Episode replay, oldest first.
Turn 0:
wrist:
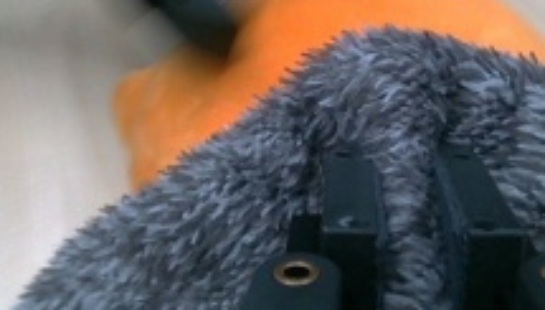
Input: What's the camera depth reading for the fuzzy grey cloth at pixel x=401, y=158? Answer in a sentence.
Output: The estimated depth of the fuzzy grey cloth at pixel x=401, y=158 from the camera is 9.8 centimeters.
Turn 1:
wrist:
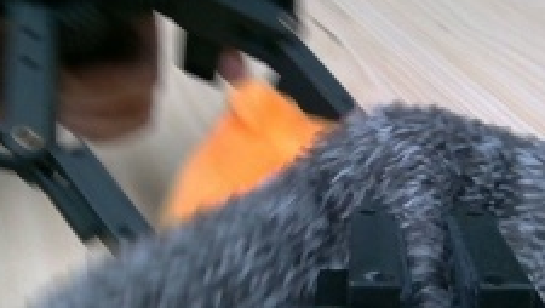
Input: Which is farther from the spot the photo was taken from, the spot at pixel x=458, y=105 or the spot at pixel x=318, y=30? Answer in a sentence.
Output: Comparing how far the spot at pixel x=458, y=105 and the spot at pixel x=318, y=30 are from the camera, the farther is the spot at pixel x=318, y=30.
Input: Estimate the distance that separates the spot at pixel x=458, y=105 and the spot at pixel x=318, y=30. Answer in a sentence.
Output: Measured point to point, the spot at pixel x=458, y=105 and the spot at pixel x=318, y=30 are 14.4 centimeters apart.
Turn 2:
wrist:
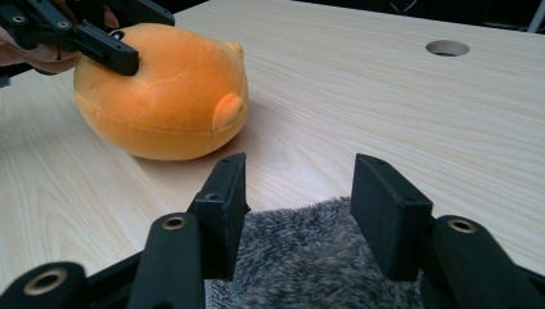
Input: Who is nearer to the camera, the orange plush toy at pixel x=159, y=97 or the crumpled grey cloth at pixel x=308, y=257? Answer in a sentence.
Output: Checking the orange plush toy at pixel x=159, y=97 against the crumpled grey cloth at pixel x=308, y=257, the one with less depth is the crumpled grey cloth.
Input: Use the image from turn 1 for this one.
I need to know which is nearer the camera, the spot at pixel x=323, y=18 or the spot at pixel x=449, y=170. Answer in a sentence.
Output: Comparing the spot at pixel x=323, y=18 with the spot at pixel x=449, y=170, the nearer to the camera is the spot at pixel x=449, y=170.
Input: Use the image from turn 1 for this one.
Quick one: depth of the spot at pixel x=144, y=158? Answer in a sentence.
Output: From the lens, the spot at pixel x=144, y=158 is about 33.6 centimeters away.
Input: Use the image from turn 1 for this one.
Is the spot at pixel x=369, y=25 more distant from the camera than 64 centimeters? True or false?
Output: False
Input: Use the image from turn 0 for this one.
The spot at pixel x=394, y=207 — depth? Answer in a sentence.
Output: The estimated depth of the spot at pixel x=394, y=207 from the camera is 9.1 centimeters.
